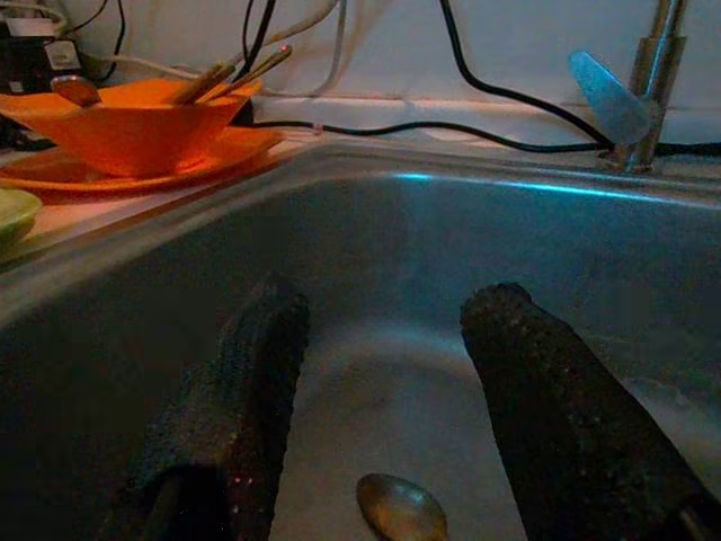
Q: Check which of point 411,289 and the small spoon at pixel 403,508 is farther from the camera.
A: My answer is point 411,289.
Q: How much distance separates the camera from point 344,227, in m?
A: I'd estimate 0.365 m.
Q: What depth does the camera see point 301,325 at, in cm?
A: Somewhere near 9.7 cm.
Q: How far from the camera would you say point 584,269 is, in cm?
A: Around 32.3 cm.
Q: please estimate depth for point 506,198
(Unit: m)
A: I'd estimate 0.334 m.
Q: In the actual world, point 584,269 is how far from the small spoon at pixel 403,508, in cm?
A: approx 20.6 cm
